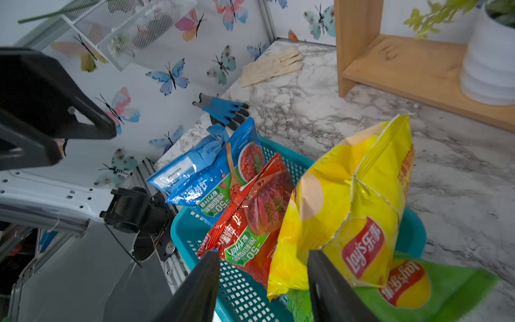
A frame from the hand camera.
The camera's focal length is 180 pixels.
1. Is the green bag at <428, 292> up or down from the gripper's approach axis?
Down
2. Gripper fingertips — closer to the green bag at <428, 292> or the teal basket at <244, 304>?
The green bag
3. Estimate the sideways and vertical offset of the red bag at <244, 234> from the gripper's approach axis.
Left by 17 millimetres, then down by 71 millimetres
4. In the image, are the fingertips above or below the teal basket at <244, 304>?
Above
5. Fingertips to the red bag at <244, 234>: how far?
110 millimetres
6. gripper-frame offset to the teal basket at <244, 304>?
Left by 25 millimetres, then down by 233 millimetres, then forward by 98 millimetres
